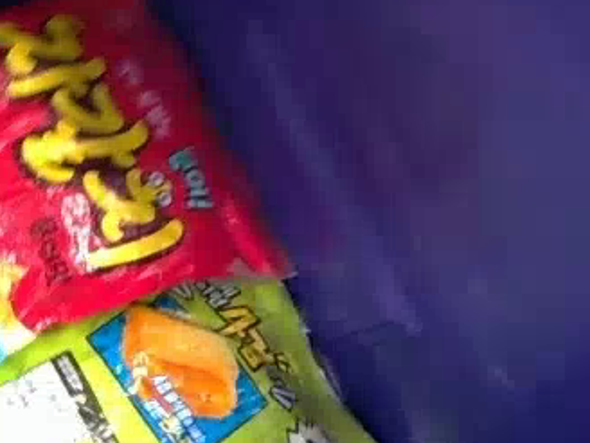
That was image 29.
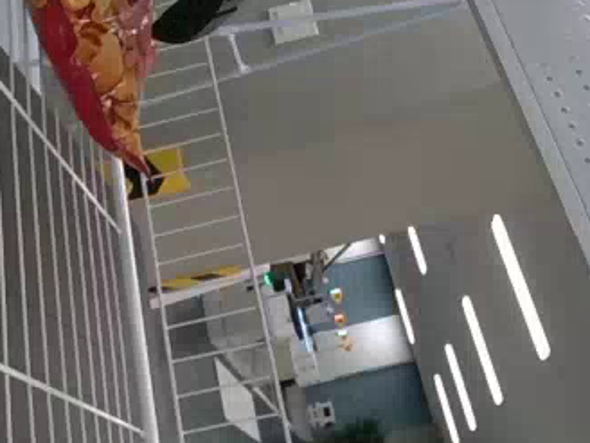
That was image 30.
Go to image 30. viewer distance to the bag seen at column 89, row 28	0.441 metres
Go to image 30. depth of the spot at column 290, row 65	1.866 metres
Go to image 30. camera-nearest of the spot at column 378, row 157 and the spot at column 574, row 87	the spot at column 574, row 87
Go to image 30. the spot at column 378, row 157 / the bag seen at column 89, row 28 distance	1.553 metres
